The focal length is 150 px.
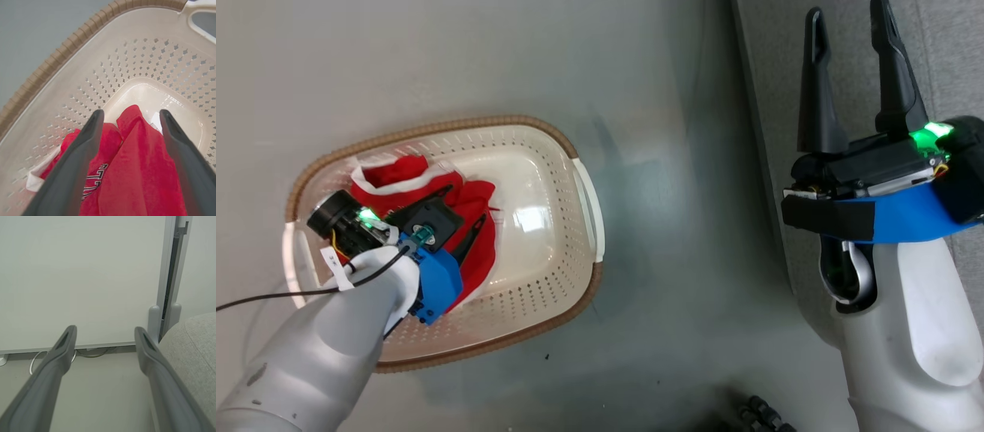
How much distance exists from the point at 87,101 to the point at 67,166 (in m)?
0.137

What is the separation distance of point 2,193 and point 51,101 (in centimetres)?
9.5

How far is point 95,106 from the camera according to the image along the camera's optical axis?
0.225 m

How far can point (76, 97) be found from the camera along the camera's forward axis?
0.586 ft

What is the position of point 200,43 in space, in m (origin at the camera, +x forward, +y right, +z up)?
(0.135, 0.094, 0.067)

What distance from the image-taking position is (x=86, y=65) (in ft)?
0.515

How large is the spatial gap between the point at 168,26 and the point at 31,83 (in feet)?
0.453

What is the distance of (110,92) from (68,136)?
0.284 feet

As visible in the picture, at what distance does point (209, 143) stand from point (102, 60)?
0.658ft

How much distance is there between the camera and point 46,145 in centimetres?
18.4

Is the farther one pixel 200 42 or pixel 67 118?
pixel 67 118

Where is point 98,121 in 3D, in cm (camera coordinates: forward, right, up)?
(9.5, -0.6, -0.8)

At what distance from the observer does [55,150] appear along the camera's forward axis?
0.203 m

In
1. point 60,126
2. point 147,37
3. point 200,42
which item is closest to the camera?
point 200,42

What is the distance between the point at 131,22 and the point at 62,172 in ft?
0.470

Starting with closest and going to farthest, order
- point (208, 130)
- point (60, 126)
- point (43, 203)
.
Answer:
1. point (43, 203)
2. point (60, 126)
3. point (208, 130)

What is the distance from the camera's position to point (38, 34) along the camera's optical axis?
31.9 cm

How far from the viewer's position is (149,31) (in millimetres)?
154

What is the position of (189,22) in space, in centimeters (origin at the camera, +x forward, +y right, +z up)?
(12.5, 7.6, 8.2)

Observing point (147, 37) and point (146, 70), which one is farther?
point (146, 70)

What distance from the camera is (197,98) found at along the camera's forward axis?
20.5 cm

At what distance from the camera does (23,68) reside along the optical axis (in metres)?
0.308

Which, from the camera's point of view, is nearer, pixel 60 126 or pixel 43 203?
pixel 43 203
